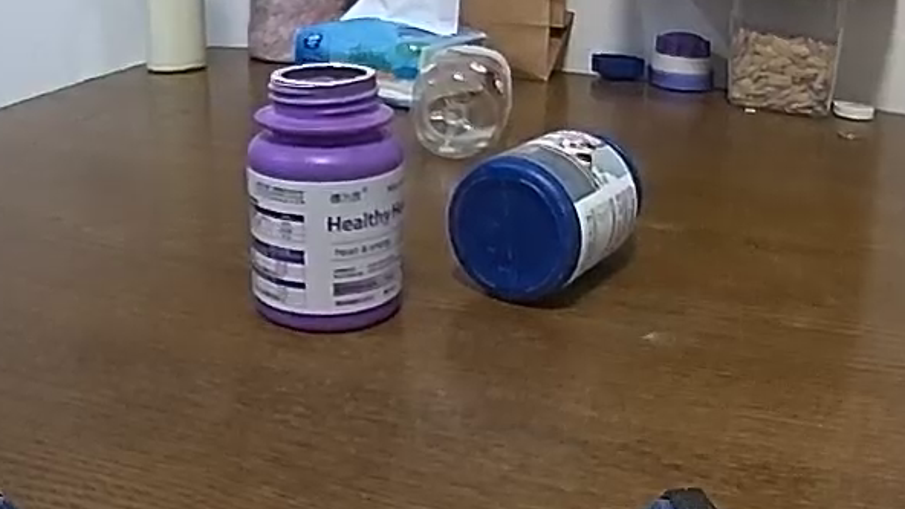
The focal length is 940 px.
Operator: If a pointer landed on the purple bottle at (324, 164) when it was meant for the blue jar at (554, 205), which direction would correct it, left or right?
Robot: Right
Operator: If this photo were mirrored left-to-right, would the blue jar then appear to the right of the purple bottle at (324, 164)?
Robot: No
